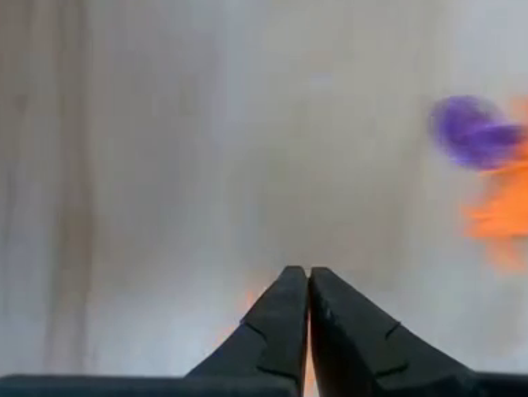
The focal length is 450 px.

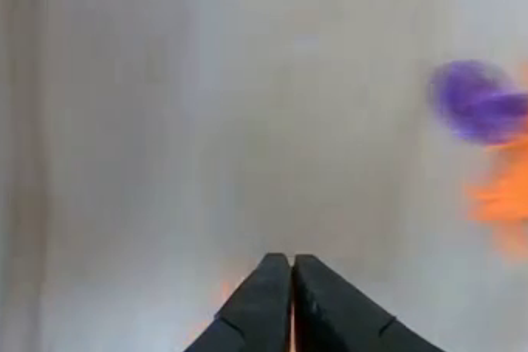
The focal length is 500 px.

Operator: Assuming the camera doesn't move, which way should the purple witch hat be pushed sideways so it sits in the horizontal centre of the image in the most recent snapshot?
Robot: left
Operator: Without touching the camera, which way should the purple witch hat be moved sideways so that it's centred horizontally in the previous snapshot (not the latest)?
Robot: left
